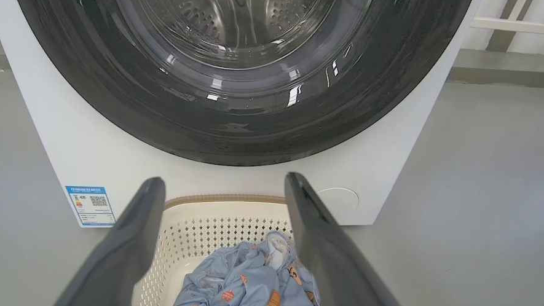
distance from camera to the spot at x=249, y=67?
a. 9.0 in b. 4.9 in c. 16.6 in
c
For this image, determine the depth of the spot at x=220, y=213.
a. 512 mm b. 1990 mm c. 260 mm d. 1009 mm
a
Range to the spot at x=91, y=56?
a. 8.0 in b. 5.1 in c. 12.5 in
c
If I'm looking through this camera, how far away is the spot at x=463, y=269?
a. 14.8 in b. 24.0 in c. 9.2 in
b
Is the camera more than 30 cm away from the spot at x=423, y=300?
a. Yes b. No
a
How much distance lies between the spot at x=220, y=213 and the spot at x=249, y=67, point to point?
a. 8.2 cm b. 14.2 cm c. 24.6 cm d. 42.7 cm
c
